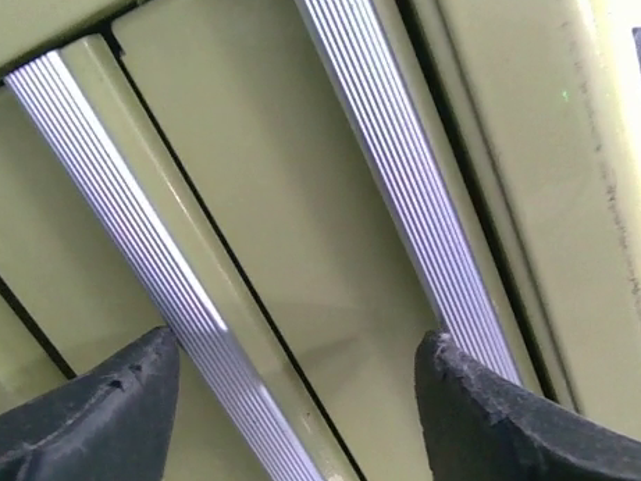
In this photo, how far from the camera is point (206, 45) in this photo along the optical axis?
123 mm

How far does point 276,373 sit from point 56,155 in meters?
0.070

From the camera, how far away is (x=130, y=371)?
11.2cm

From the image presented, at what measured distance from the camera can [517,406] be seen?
0.308ft

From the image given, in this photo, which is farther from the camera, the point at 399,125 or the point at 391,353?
the point at 391,353

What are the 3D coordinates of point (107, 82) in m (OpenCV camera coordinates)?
(-0.043, -0.032, 0.122)

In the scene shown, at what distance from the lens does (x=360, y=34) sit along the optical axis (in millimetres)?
115

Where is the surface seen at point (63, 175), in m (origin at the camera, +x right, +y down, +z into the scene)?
(-0.057, -0.014, 0.133)

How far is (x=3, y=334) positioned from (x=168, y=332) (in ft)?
0.148

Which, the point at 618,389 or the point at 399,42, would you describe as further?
the point at 618,389

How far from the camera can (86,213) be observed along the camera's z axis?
0.136 m

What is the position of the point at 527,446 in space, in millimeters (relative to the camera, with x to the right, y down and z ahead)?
(27, 27, 78)

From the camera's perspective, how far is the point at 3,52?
4.60 inches

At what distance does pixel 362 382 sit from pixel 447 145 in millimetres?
63

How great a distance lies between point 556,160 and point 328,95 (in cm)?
4.8

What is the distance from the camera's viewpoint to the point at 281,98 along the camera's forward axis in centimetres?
12.7

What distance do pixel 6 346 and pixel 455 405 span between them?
4.35 inches

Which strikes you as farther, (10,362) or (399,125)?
(10,362)

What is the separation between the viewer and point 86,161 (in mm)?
125

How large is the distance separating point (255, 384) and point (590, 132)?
9.1cm

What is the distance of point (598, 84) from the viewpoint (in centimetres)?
11.6
